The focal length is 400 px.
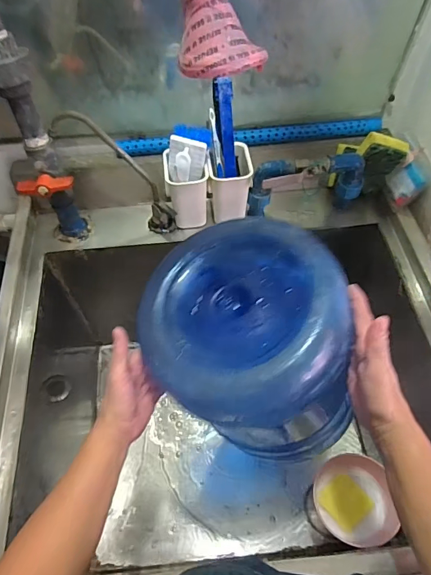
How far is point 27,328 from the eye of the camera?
639mm

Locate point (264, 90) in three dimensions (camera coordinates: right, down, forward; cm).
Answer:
(8.3, -33.3, 72.2)

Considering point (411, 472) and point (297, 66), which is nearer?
point (411, 472)

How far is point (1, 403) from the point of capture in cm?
54.4

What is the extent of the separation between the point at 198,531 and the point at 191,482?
99 millimetres

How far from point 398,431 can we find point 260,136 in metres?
0.567

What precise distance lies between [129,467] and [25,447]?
277 millimetres

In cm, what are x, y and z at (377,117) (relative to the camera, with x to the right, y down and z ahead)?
(29.7, -30.6, 77.2)

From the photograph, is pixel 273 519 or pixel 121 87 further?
pixel 273 519

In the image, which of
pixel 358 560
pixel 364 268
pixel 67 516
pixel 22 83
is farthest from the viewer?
pixel 364 268

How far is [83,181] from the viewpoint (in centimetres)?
75.8

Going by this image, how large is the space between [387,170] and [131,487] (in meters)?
0.815

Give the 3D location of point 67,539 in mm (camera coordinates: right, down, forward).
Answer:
(-141, 240, 349)

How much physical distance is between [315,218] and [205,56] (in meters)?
0.522

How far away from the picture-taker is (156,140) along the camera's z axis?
0.756 metres

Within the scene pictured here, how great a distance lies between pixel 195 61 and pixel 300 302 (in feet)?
0.791

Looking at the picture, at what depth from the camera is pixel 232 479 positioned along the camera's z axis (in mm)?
855

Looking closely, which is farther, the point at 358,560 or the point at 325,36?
the point at 325,36

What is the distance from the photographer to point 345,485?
2.329 ft

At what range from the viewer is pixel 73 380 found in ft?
3.349

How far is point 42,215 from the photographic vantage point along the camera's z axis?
789 millimetres

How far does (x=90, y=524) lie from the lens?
1.222ft

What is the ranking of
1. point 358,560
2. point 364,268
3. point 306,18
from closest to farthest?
point 358,560 → point 306,18 → point 364,268
